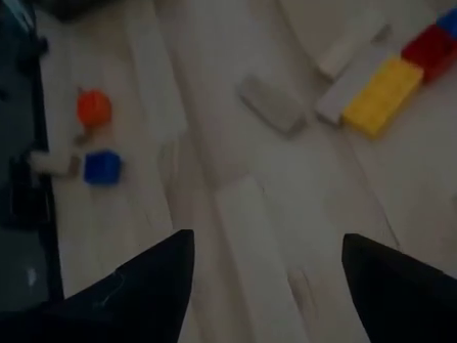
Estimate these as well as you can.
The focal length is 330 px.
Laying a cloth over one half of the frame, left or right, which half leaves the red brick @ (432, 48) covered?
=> right
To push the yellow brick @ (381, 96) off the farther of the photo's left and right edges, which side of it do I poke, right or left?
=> right
